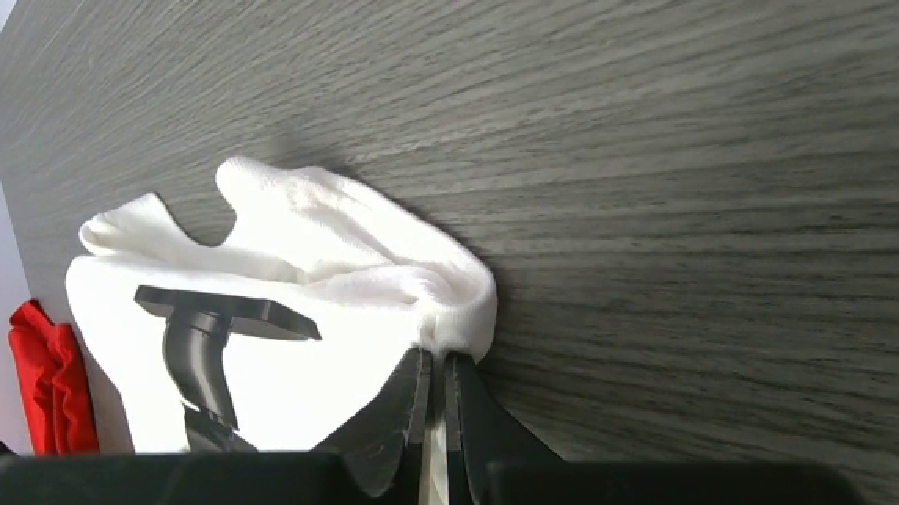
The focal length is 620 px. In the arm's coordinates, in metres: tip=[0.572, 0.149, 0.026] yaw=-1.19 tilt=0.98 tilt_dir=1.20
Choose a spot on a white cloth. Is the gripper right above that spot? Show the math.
White cloth: pixel (317, 243)
Going straight down, the gripper lands at: (459, 356)
Gap right in the image ≈ -0.047 m
Gap up in the image ≈ 0.022 m
Image right, in the arm's axes = (cos(yaw), sin(yaw)) = (cos(-1.19), sin(-1.19)) = (0.372, -0.928)
Image up, in the arm's axes = (-sin(yaw), cos(yaw)) = (0.928, 0.372)
Move = gap right × image right + gap up × image up = -0.047 × (0.372, -0.928) + 0.022 × (0.928, 0.372) = (0.003, 0.052) m
Goal = tip + move = (0.572, 0.149) + (0.003, 0.052) = (0.575, 0.201) m
Length of the move = √(0.003² + 0.052²) = 0.052 m
Lined up (within 0.02 m)? 0.052 ≥ 0.02, so no
